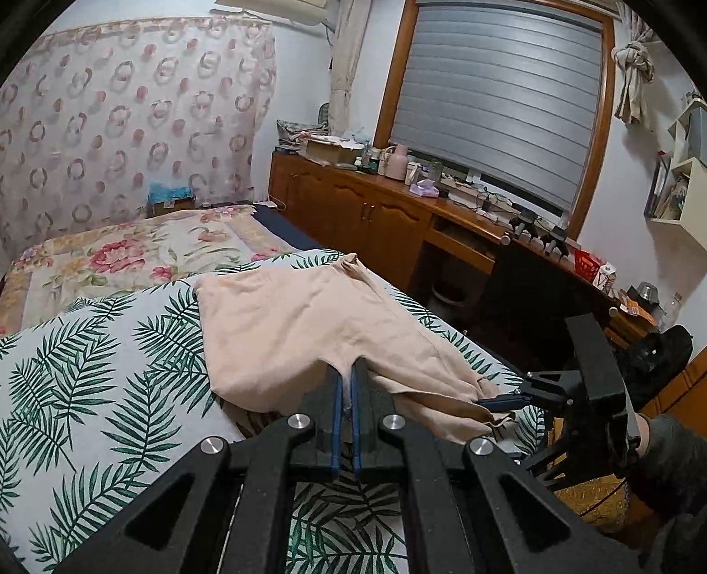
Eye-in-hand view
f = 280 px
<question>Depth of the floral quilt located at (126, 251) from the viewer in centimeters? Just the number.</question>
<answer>84.7</answer>
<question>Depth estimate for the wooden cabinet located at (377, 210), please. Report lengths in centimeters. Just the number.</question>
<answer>151.8</answer>
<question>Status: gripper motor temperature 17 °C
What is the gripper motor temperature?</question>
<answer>17 °C</answer>
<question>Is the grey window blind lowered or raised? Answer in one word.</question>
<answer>Lowered</answer>
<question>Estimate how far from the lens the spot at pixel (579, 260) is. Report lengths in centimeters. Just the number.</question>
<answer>96.2</answer>
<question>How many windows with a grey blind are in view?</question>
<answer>One window</answer>
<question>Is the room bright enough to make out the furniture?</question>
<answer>Yes, the room is lit well enough to see the furniture clearly.</answer>
